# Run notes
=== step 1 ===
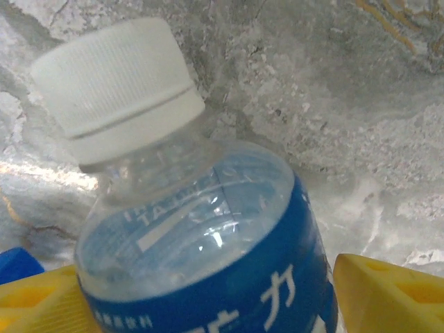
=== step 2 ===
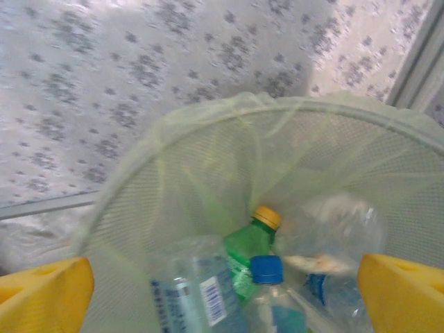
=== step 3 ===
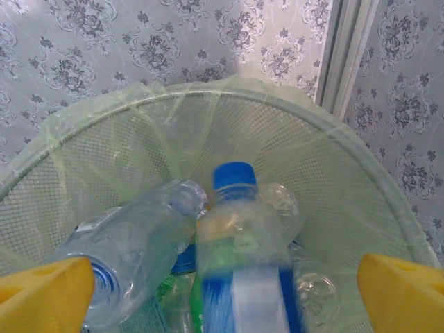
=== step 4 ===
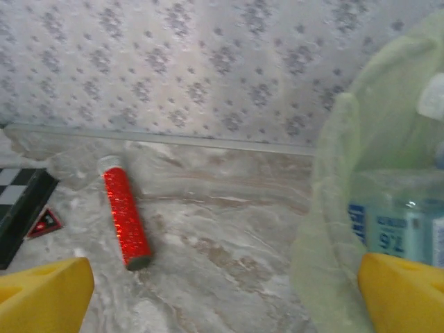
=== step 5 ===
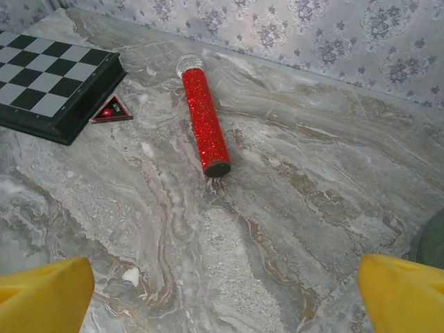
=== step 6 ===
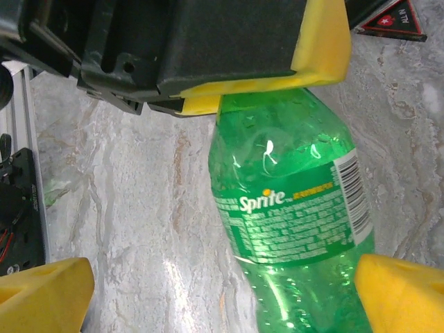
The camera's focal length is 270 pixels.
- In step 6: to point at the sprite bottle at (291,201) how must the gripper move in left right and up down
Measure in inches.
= 1 to the right / 1 up
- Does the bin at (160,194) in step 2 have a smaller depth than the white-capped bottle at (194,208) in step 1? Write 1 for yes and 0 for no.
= 0
